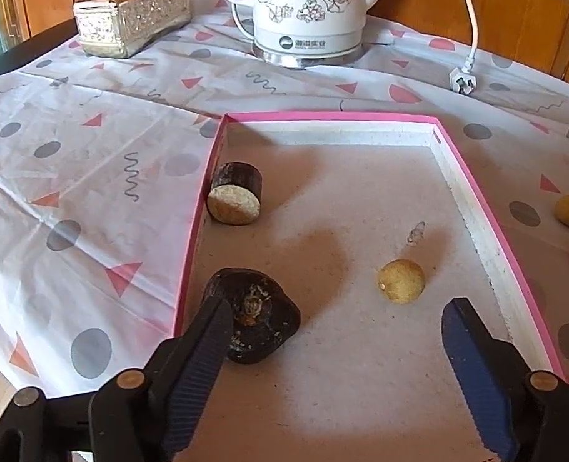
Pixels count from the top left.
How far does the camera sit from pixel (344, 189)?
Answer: That's 28.0 centimeters.
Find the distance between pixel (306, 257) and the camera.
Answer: Maybe 23.7 centimeters.
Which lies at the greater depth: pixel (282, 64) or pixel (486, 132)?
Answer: Pixel (282, 64) is further away.
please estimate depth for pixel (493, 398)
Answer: Roughly 6.8 centimeters from the viewpoint.
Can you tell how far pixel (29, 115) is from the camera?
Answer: About 38.6 centimeters from the camera.
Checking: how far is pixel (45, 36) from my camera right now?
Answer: 60.3 centimeters from the camera.
